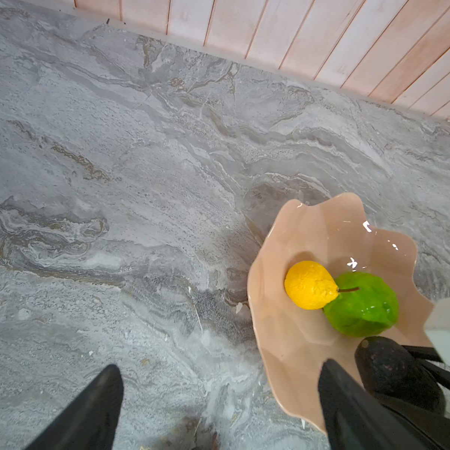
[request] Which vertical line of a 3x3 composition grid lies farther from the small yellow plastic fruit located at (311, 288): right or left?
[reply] left
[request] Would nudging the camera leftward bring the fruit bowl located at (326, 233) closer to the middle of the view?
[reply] no
